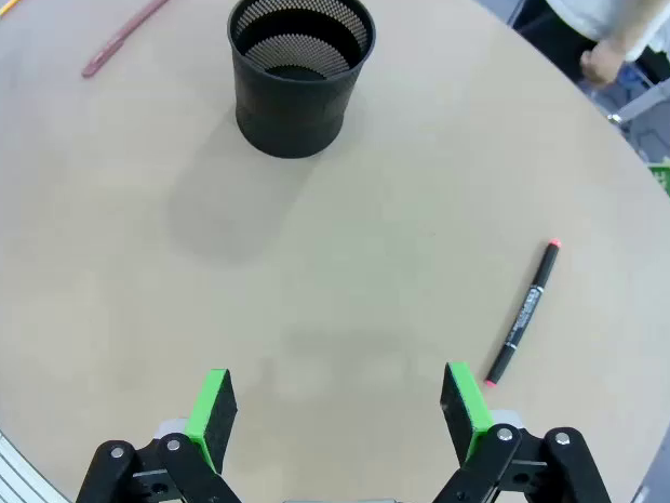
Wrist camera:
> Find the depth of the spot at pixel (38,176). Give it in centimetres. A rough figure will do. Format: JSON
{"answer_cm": 25}
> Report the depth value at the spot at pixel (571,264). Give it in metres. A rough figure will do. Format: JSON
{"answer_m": 0.31}
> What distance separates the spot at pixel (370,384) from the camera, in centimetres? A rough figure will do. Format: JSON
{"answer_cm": 26}
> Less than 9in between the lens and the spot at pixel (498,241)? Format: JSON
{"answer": false}
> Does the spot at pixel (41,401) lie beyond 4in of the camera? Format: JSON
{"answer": true}
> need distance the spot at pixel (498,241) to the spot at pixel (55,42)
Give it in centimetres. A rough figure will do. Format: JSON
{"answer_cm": 44}
